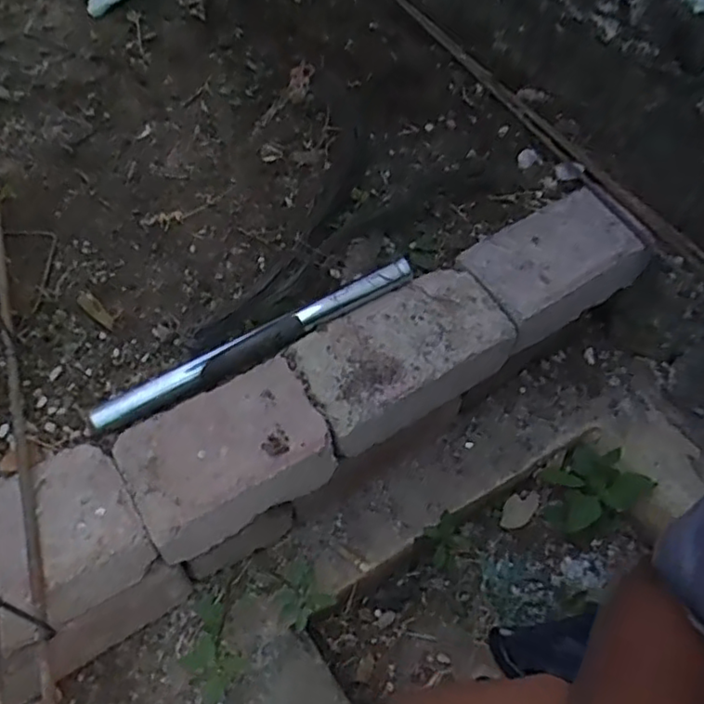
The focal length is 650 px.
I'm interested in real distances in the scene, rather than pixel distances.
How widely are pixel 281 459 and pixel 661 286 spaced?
1.569 feet

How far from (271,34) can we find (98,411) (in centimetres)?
63.9

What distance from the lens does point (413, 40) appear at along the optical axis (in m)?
0.903

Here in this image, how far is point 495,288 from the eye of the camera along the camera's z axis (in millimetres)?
654

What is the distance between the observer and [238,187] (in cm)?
73.2

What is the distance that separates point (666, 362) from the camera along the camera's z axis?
2.378ft

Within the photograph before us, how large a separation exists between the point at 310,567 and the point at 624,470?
36.2 centimetres

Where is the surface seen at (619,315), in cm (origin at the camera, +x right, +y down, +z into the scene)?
(31.9, -4.4, 77.1)

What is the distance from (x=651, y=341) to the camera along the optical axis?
0.733 meters

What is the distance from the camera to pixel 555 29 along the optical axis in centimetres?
77.2

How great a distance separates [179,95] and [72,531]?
1.922ft

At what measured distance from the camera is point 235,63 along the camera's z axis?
0.889 m

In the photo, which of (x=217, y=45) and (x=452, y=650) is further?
(x=217, y=45)

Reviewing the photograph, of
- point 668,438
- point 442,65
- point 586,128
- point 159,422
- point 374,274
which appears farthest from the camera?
point 442,65

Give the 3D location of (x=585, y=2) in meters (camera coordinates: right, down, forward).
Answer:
(0.261, -0.391, 0.723)

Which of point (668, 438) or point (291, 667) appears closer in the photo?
point (291, 667)

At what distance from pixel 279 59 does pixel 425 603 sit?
2.364ft

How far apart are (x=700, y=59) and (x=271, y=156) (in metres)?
0.462

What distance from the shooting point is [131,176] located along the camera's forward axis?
0.741 meters

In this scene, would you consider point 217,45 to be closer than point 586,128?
No

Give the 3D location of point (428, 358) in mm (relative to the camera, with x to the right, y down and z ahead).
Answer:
(72, 6, 609)

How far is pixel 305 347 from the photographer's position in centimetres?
61.4

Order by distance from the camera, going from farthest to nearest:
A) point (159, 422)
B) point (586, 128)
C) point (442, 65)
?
point (442, 65)
point (586, 128)
point (159, 422)
